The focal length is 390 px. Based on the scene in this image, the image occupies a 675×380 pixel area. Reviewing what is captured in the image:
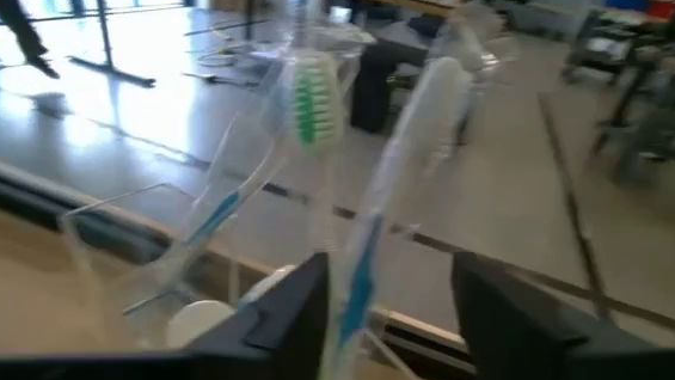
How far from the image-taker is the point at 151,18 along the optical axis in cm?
401.7

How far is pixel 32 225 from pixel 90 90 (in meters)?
2.669

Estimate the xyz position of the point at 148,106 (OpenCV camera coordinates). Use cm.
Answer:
(-115.1, -50.7, 244.2)

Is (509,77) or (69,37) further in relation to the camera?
(509,77)

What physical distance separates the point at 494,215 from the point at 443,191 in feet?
0.978

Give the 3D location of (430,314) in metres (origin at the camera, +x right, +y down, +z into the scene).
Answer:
(0.331, 0.441, 1.340)

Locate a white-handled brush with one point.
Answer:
(361, 283)

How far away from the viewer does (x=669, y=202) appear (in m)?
2.393

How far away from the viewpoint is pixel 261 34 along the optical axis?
12.159 feet

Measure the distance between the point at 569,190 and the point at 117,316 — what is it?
2640 millimetres

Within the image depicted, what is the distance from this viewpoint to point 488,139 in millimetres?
2870

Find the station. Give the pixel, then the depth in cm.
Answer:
[127,259], 27.5 cm

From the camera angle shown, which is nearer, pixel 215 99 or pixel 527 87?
pixel 215 99

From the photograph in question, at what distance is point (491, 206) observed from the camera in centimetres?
204.7

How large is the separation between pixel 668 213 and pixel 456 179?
136.3 cm

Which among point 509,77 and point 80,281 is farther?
point 509,77

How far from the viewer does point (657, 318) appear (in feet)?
4.826

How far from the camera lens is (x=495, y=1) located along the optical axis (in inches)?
104.34

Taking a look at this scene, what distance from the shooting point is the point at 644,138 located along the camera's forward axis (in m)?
2.477
